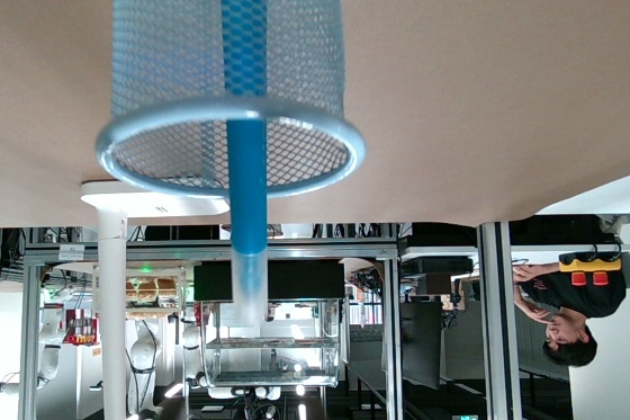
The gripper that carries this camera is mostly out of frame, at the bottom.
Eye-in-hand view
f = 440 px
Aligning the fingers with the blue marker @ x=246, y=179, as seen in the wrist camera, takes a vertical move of 3.4 inches up.
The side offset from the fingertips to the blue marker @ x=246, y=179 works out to 0.1 inches right.
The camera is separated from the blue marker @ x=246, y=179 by 5.4 inches.
